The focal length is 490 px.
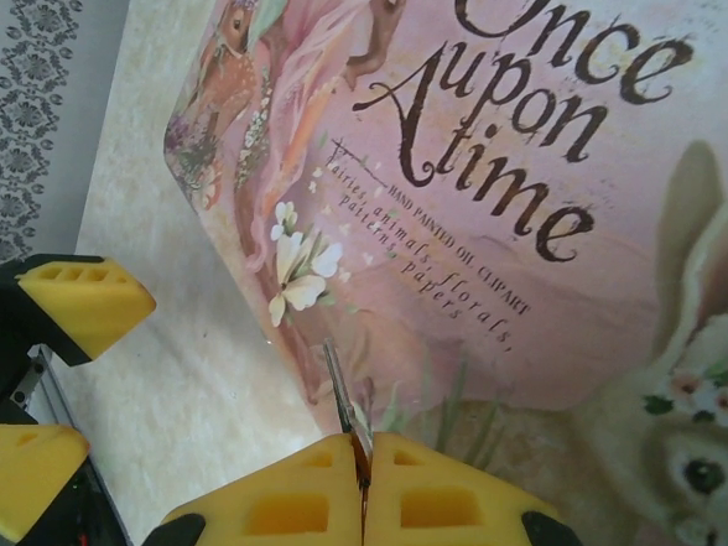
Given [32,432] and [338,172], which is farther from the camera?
[32,432]

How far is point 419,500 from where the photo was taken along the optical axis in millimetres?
71

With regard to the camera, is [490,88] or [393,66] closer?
[490,88]

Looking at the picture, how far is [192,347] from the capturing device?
1.168 feet

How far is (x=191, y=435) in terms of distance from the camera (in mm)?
341

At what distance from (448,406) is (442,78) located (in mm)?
71

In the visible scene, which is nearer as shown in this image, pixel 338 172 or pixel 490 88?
pixel 490 88

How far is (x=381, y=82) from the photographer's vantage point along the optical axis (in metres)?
0.123

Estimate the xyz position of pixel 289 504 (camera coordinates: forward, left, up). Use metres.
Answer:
(0.071, 0.011, -0.034)

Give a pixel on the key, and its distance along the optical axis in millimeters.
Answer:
[344,390], 115 millimeters

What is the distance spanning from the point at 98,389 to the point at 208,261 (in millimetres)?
246

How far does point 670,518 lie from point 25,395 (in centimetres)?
28.9

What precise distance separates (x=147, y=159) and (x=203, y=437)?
0.931 ft

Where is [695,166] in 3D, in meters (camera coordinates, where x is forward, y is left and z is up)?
(0.072, -0.048, 0.016)

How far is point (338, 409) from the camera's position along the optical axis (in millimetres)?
112

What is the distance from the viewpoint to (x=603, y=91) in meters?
0.083

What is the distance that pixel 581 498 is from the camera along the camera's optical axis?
3.03 inches

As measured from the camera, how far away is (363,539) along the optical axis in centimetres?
6.2
